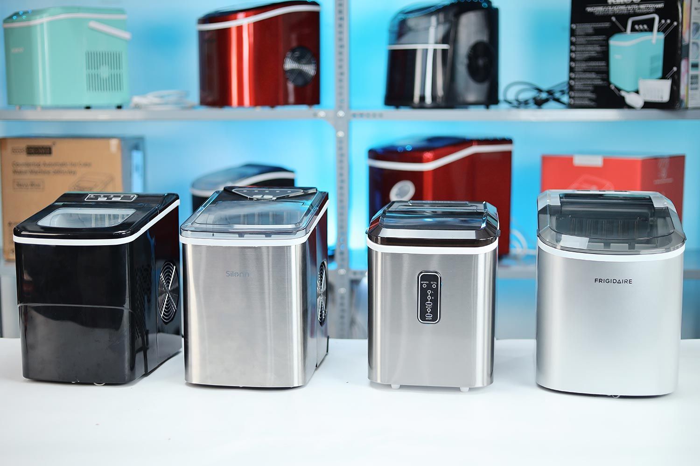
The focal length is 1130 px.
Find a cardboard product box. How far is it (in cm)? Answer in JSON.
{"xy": [616, 173], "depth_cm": 276.1}
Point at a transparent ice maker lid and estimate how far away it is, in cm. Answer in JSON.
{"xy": [609, 222], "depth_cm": 189.3}
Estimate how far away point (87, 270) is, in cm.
187.2
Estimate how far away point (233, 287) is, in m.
1.871
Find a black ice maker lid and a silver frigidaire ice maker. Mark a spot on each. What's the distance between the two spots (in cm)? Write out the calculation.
Black ice maker lid: at (94, 217), depth ≈ 196.1 cm
Silver frigidaire ice maker: at (608, 292), depth ≈ 181.8 cm
Gap across the image ≈ 86.7 cm
Depth gap = 196.1 - 181.8 = 14.3 cm
Straight-line distance = √(gap across the image² + depth gap²) = √(86.7² + 14.3²) = 87.9 cm
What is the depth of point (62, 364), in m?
1.923
